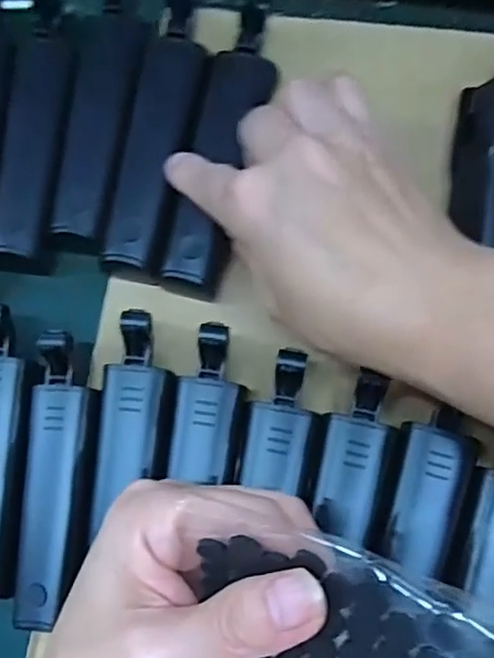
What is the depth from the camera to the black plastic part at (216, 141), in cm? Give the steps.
Edge pixels: (263, 6), (183, 291)
Physical size across the view ≈ 14.2 cm
Apparent size = √((263 - 183)² + (291 - 6)²) = 296 px
Focal length ≈ 650 px
Depth = focal length · physical size / apparent size = 650 · 14.2 / 296 = 31.2 cm
